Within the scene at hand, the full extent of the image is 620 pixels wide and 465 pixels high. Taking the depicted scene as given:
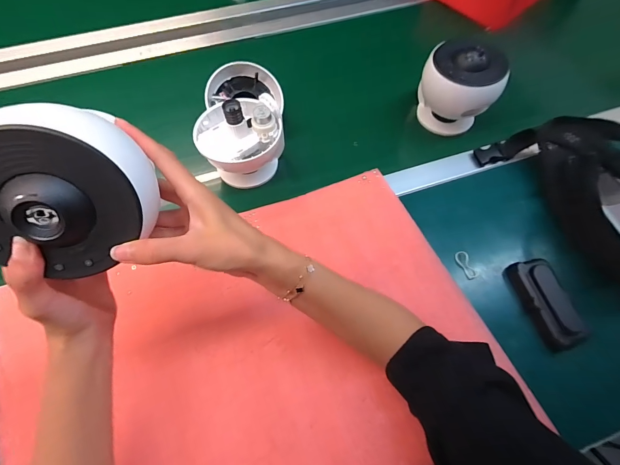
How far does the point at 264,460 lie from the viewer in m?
0.320

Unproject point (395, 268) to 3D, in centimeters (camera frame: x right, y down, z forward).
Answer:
(11.0, 4.6, 41.2)

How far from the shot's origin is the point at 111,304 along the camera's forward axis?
29.0 cm

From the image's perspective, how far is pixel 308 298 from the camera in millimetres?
283

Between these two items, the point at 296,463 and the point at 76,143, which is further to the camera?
the point at 296,463

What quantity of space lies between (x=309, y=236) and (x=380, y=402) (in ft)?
0.717

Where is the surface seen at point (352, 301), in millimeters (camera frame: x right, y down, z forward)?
(38, 61, 286)

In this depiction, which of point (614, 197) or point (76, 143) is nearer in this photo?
point (76, 143)

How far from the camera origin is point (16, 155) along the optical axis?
0.608 feet

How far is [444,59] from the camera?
473 mm

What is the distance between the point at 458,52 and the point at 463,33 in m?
0.332

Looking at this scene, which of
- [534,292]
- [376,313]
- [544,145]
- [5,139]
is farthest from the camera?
[544,145]

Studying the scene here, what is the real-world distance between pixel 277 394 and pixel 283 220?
22.2cm

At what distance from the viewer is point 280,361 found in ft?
1.182

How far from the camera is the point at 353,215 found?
1.476 ft

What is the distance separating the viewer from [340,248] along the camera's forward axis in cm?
43.6

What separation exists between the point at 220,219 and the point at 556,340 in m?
0.393

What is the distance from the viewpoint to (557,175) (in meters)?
0.453

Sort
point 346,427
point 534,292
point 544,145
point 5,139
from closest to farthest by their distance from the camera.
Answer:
1. point 5,139
2. point 346,427
3. point 534,292
4. point 544,145

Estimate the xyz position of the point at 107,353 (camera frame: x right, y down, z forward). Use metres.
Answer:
(-0.178, 0.106, 0.281)

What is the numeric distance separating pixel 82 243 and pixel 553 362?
1.611 feet

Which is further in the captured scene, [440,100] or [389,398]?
[440,100]

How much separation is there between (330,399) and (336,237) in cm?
19.9
